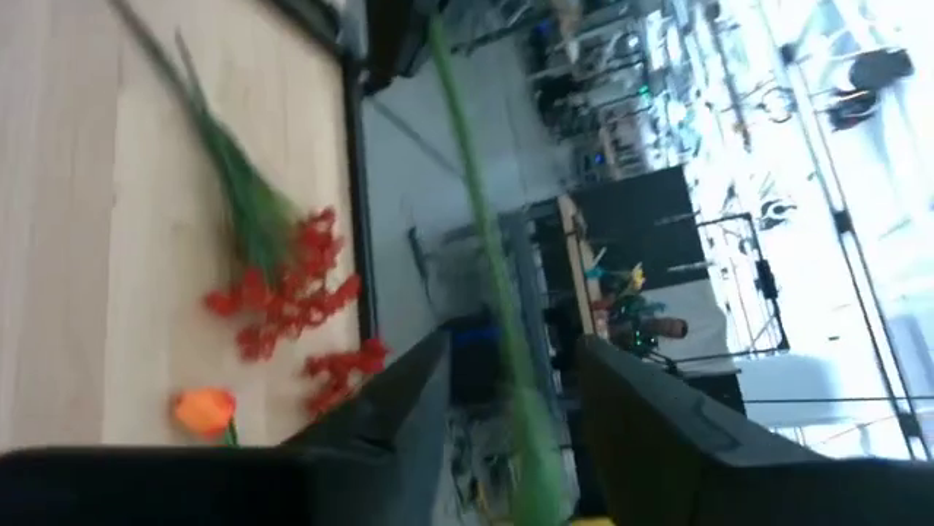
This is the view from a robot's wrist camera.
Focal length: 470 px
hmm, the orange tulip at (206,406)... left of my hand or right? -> Left
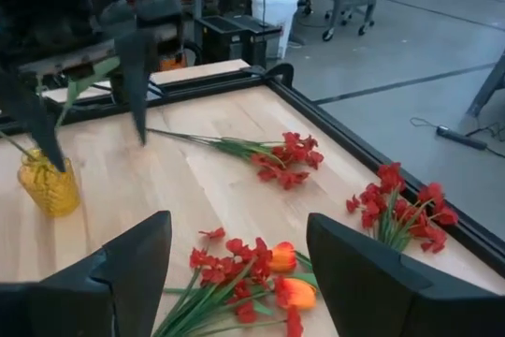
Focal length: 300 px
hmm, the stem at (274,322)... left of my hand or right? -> Right
